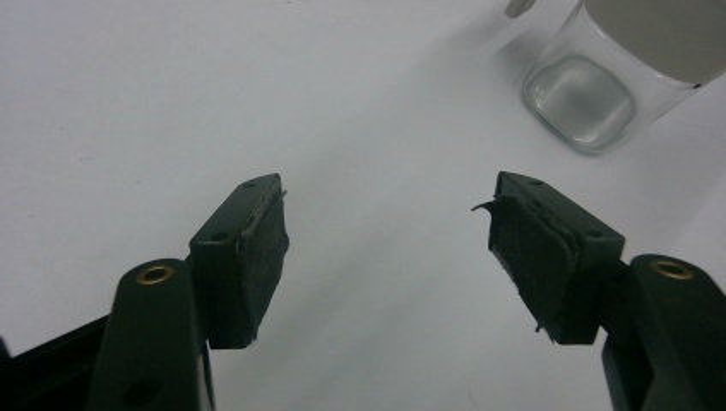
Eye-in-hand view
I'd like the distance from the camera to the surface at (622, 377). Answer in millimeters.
65 mm
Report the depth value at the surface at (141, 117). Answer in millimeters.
216 mm
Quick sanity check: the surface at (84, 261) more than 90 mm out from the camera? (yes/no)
yes
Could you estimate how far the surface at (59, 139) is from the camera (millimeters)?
206 mm
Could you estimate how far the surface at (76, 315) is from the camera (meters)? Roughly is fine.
0.17 m
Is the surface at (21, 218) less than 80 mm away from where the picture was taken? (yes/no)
no
